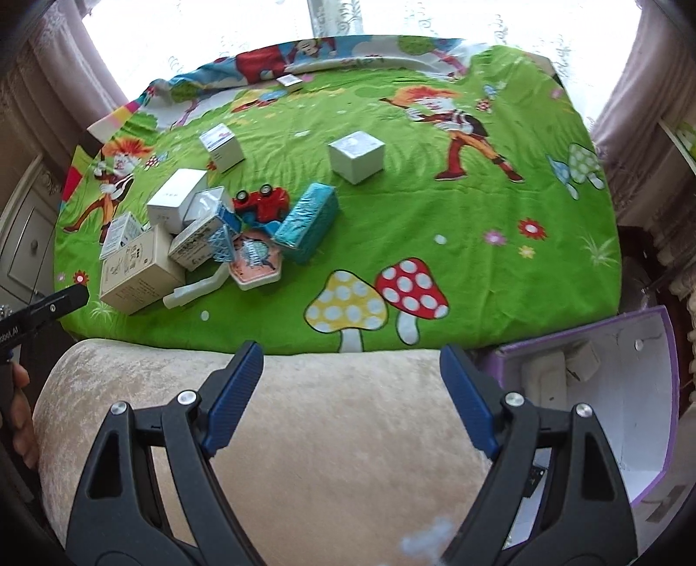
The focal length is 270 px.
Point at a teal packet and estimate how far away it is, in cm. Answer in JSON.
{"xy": [307, 222], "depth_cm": 21.7}
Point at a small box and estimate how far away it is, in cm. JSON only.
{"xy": [222, 146], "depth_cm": 28.3}
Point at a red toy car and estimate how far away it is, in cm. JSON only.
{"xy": [261, 203], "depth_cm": 23.5}
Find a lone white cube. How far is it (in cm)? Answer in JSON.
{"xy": [357, 157], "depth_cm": 24.4}
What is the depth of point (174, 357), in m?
0.183
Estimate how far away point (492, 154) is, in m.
0.285
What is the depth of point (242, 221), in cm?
25.0
